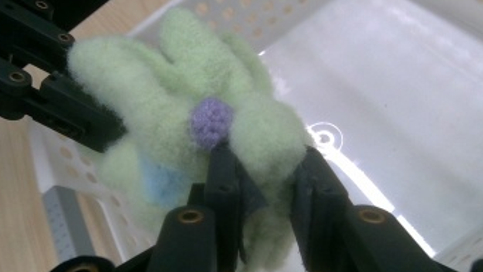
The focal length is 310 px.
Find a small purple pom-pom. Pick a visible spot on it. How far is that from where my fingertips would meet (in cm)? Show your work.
Where the fingertips would meet: pixel (257, 163), depth ≈ 11.2 cm
Small purple pom-pom: pixel (211, 118), depth ≈ 9.0 cm
Ahead = object depth − fingertip depth = 9.0 − 11.2 = -2.2 cm
Right of the fingertips ≈ -1.5 cm
Down from the fingertips ≈ -1.5 cm
Total distance = √(ahead² + right² + down²) = √((-2.2)² + (-1.5)² + (-1.5)²) = 3.1 cm
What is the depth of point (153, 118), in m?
0.090
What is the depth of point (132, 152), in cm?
10.8
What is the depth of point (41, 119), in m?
0.106
